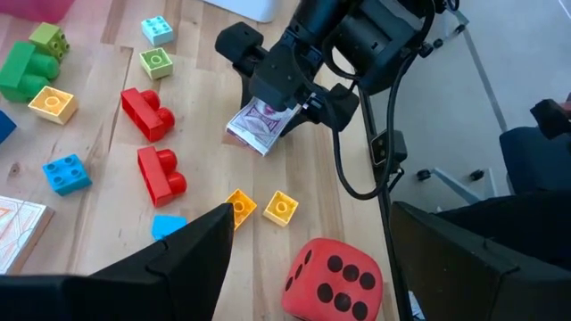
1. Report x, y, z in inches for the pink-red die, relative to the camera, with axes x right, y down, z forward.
(1.8, 4.5, 10.9)
